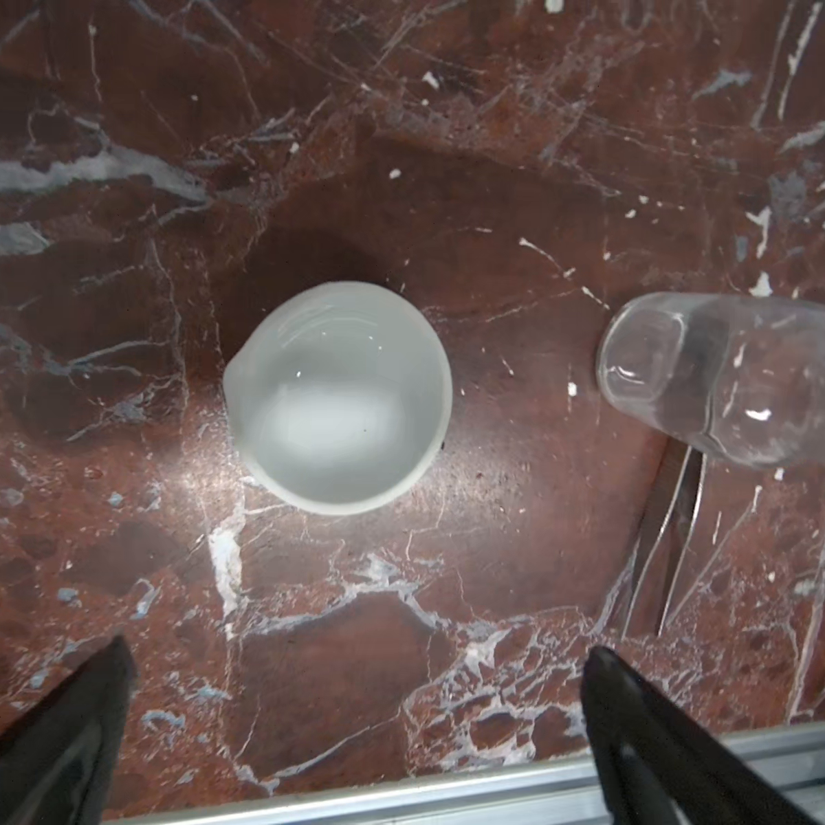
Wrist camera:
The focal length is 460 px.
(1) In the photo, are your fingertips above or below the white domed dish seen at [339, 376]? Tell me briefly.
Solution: In the photo, the fingertips are below the white domed dish seen at [339, 376].
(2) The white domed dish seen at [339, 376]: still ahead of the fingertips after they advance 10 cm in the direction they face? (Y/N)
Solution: N
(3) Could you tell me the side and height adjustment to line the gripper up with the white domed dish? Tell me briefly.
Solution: Go 0 cm left and 3 cm up.
